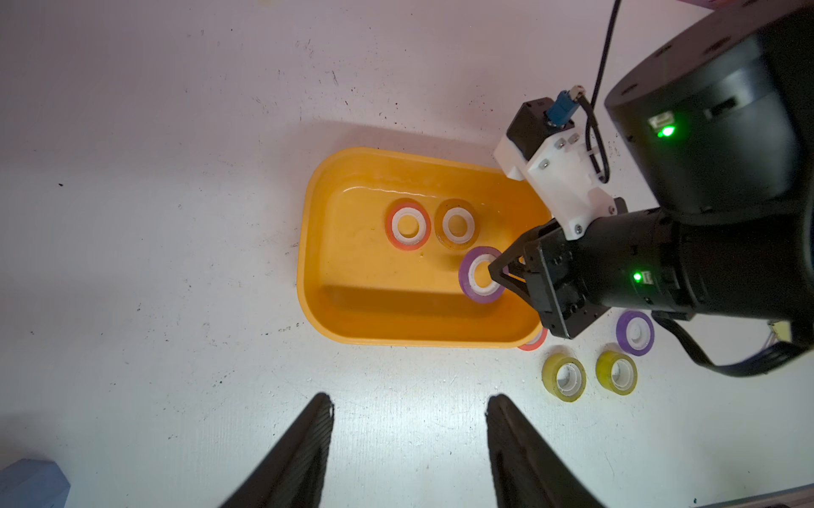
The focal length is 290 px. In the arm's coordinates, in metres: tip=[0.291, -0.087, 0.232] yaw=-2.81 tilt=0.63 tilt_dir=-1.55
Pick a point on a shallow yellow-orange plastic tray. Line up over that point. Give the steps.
Shallow yellow-orange plastic tray: pixel (377, 293)
Spot straight below the gripper: (365, 328)
Gap right in the image ≈ 0.014 m
Gap up in the image ≈ 0.032 m
Image right, in the arm's axes = (cos(yaw), sin(yaw)) = (cos(-2.81), sin(-2.81)) = (-0.946, -0.326)
Image up, in the arm's axes = (-sin(yaw), cos(yaw)) = (0.326, -0.946)
Move = gap right * image right + gap up * image up = 0.014 * (-0.946, -0.326) + 0.032 * (0.326, -0.946) = (-0.003, -0.035) m
Target = tip + move = (0.291, -0.087) + (-0.003, -0.035) = (0.288, -0.122) m
Distance to move = sqrt((-0.003)^2 + (-0.035)^2) = 0.035 m
Lined up to begin with (within 0.02 m)? 0.035 >= 0.02, so no
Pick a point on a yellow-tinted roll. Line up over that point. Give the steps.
Yellow-tinted roll: pixel (566, 388)
Spot straight below the gripper: (365, 328)
Gap right in the image ≈ 0.243 m
Gap up in the image ≈ -0.077 m
Image right, in the arm's axes = (cos(yaw), sin(yaw)) = (cos(-2.81), sin(-2.81)) = (-0.946, -0.326)
Image up, in the arm's axes = (-sin(yaw), cos(yaw)) = (0.326, -0.946)
Move = gap right * image right + gap up * image up = 0.243 * (-0.946, -0.326) + (-0.077) * (0.326, -0.946) = (-0.255, -0.006) m
Target = tip + move = (0.291, -0.087) + (-0.255, -0.006) = (0.036, -0.093) m
Distance to move = sqrt((-0.255)^2 + (-0.006)^2) = 0.255 m
Lined up to begin with (within 0.02 m)? 0.255 >= 0.02, so no
